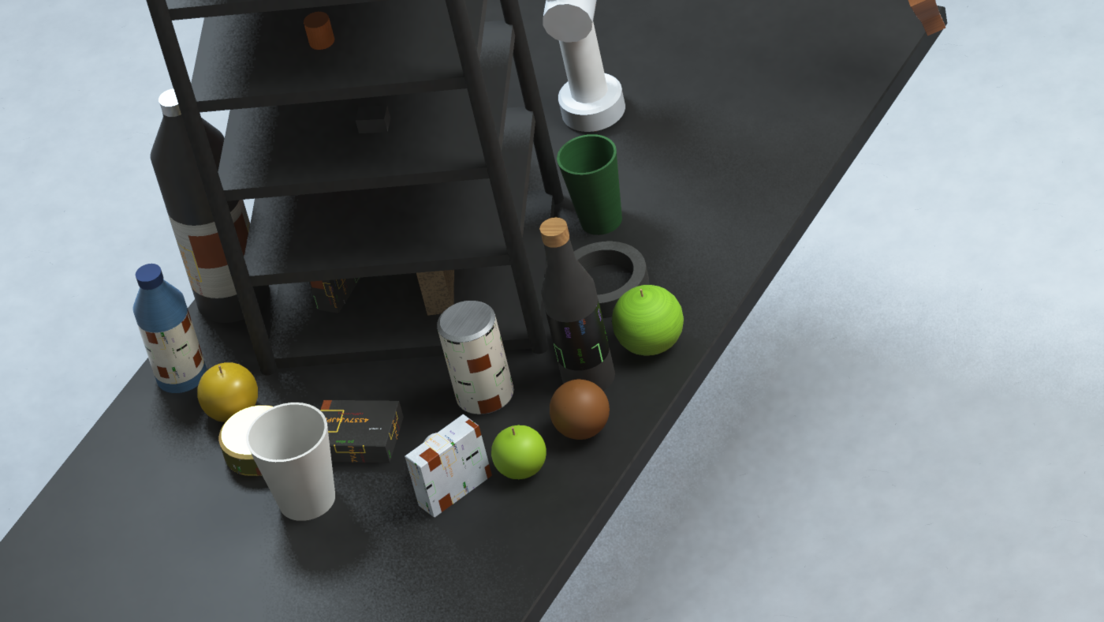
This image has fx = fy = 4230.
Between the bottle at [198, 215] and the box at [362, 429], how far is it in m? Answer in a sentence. The bottle at [198, 215] lies at a distance from the box at [362, 429] of about 0.32 m.
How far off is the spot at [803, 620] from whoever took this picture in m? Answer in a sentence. The z-distance from the camera to the spot at [803, 620] is 5.40 m.
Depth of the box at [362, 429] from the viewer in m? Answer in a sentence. The z-distance from the camera to the box at [362, 429] is 4.75 m.
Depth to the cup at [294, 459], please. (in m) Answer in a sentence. Along the camera's viewing axis, the cup at [294, 459] is 4.61 m out.
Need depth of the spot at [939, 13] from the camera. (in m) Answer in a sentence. The distance between the camera and the spot at [939, 13] comes out to 4.91 m.
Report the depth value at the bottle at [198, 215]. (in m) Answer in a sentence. From the viewpoint of this photo, the bottle at [198, 215] is 4.84 m away.
